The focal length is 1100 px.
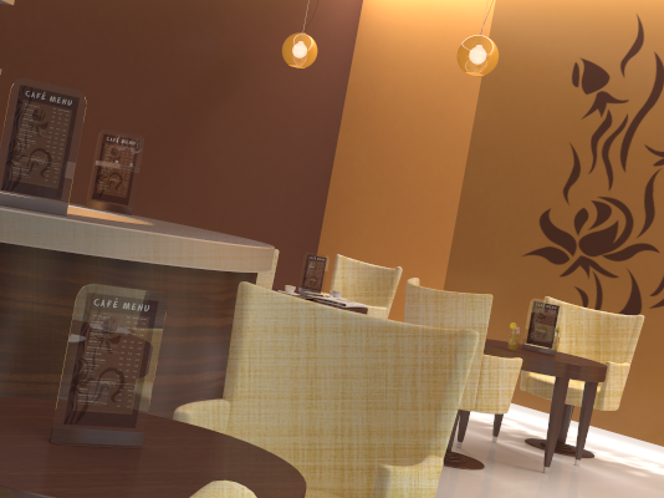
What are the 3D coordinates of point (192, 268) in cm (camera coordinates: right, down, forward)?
(-49, 7, 382)

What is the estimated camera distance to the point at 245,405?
10.5 feet

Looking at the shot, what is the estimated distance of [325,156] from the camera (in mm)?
10440

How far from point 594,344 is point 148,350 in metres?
6.15

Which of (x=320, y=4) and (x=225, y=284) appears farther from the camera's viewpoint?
(x=320, y=4)

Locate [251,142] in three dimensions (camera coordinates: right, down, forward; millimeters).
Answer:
(-709, -938, 9679)

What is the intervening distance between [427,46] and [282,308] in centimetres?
704

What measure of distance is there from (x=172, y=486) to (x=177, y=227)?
2884mm

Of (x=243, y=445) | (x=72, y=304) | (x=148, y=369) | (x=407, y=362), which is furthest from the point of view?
(x=72, y=304)

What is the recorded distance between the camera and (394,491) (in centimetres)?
268

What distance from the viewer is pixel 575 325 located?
8.11 m

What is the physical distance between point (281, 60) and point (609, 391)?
4195 millimetres

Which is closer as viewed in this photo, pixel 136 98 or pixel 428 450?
pixel 428 450

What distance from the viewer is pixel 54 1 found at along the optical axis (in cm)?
756

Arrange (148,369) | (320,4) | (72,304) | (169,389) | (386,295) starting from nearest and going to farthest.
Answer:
(148,369) < (72,304) < (169,389) < (386,295) < (320,4)

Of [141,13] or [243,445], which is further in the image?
[141,13]

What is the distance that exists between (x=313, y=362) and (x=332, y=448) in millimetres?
254

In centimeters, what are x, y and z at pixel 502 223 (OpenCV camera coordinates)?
(142, -21, 923)

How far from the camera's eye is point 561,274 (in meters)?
8.82

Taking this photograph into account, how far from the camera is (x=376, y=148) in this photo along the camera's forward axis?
10208 millimetres

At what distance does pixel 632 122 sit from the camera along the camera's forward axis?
8.56 meters

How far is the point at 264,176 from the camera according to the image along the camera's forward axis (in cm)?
987

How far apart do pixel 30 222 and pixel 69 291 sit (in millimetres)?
277
